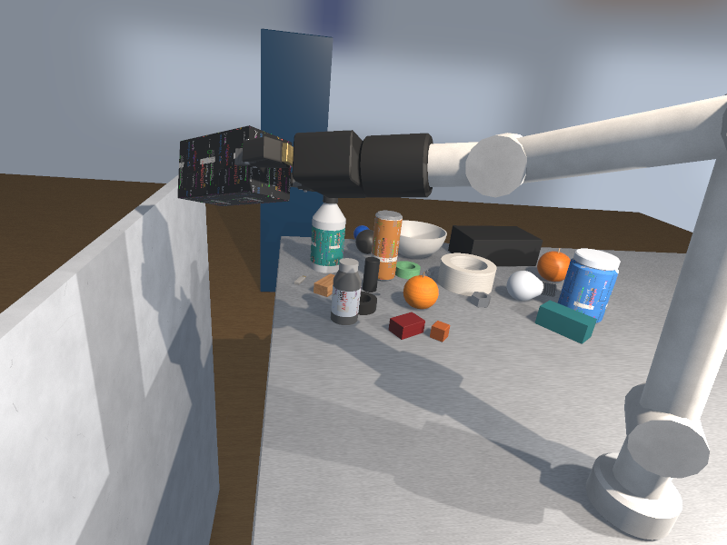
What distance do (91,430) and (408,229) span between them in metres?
0.789

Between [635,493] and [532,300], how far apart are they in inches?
19.30

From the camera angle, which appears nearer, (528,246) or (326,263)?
(326,263)

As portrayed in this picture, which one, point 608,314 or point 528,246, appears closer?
point 608,314

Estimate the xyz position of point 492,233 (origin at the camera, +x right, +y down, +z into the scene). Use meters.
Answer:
(0.303, -0.091, 1.017)

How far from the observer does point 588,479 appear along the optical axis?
432 mm

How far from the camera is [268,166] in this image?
1.428ft

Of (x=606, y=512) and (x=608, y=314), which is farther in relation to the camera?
(x=608, y=314)

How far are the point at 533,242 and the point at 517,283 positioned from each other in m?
0.236

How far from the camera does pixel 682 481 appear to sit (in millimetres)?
457

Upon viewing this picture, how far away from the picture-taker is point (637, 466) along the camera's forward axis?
0.385 m

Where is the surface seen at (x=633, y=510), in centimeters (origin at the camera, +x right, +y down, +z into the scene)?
(23.9, 21.0, 38.1)

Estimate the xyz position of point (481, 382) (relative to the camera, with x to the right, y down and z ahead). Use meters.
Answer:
(0.159, 0.150, 0.584)

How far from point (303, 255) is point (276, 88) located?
5.278 ft

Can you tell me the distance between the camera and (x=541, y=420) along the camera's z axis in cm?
52.6

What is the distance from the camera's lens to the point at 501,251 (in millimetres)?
991

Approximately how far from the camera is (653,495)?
1.268 ft

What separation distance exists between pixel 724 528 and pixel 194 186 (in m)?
0.643

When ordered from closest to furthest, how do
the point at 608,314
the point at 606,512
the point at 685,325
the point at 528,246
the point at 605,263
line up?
the point at 685,325, the point at 606,512, the point at 605,263, the point at 608,314, the point at 528,246

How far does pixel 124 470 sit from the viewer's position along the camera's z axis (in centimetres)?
55.4

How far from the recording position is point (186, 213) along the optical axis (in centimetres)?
83.9

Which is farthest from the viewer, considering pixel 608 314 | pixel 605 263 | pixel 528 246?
pixel 528 246

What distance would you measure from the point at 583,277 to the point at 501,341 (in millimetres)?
200
